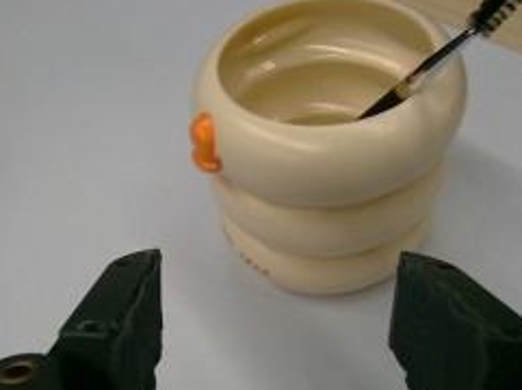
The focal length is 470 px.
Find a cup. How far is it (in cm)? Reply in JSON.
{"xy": [330, 152], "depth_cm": 15.4}
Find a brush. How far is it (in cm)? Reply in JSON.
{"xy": [425, 72], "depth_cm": 15.4}
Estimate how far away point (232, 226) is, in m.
0.217
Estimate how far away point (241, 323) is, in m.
0.223
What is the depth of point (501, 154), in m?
0.252
